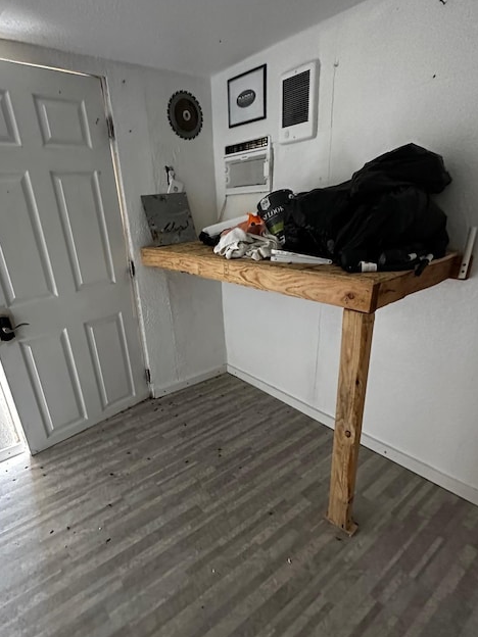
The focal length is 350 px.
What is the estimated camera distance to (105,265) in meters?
2.13

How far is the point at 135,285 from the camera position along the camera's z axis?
230 cm

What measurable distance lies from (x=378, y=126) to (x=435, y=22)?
351 millimetres

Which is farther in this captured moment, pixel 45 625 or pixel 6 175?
pixel 6 175

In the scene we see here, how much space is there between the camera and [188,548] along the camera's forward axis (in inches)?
55.9

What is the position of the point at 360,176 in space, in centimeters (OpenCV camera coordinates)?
(43, -51, 137)

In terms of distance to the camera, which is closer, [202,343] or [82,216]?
[82,216]

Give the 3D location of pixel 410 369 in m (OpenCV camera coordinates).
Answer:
(0.82, 0.26, 1.77)

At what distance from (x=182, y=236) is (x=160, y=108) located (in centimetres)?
75

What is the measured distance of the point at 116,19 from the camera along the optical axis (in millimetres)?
1532

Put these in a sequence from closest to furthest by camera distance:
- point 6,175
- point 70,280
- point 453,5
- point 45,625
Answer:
point 45,625 < point 453,5 < point 6,175 < point 70,280

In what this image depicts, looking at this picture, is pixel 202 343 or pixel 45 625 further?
pixel 202 343

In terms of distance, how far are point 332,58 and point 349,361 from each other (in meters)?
1.44

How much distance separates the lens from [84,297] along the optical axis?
6.75 ft

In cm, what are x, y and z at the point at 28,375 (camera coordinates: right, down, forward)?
(-120, 33, 187)

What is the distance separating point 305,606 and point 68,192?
2.20 m

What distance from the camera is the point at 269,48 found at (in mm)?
1989

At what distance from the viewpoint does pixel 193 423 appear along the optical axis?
2263 mm

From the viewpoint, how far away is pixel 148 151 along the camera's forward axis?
220cm

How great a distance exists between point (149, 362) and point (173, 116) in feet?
5.27

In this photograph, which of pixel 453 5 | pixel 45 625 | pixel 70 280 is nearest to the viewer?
pixel 45 625

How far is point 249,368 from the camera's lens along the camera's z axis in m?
2.74

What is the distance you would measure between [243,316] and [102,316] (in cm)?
103
